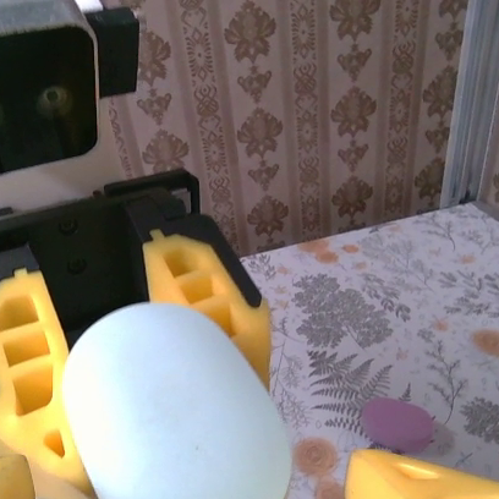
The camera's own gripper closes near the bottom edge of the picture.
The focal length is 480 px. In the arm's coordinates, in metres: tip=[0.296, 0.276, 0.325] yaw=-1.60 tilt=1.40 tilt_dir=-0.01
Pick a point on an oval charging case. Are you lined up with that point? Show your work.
Oval charging case: pixel (174, 440)
Going straight down, the gripper lands at: (189, 475)
Offset right in the image: about -0.002 m
Offset up in the image: about 0.003 m
Image right, in the arm's axes = (cos(yaw), sin(yaw)) = (cos(-1.60), sin(-1.60)) = (-0.029, -1.000)
Image up, in the arm's axes = (-sin(yaw), cos(yaw)) = (1.000, -0.029)
Move = offset right * image right + offset up * image up = -0.002 * (-0.029, -1.000) + 0.003 * (1.000, -0.029) = (0.003, 0.002) m
New position = tip + move = (0.296, 0.276) + (0.003, 0.002) = (0.299, 0.278) m
Distance to move = sqrt(0.003^2 + 0.002^2) = 0.004 m
Lined up (within 0.02 m)? 0.004 < 0.02, so yes
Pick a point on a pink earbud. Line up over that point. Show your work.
Pink earbud: pixel (398, 426)
Going straight down, the gripper lands at: (189, 475)
Offset right in the image: about 0.146 m
Offset up in the image: about 0.217 m
Image right, in the arm's axes = (cos(yaw), sin(yaw)) = (cos(-1.60), sin(-1.60)) = (-0.029, -1.000)
Image up, in the arm's axes = (-sin(yaw), cos(yaw)) = (1.000, -0.029)
Move = offset right * image right + offset up * image up = 0.146 * (-0.029, -1.000) + 0.217 * (1.000, -0.029) = (0.213, -0.152) m
New position = tip + move = (0.296, 0.276) + (0.213, -0.152) = (0.509, 0.124) m
Distance to move = sqrt(0.213^2 + (-0.152)^2) = 0.262 m
Lined up before the move (within 0.02 m)? 0.262 >= 0.02, so no
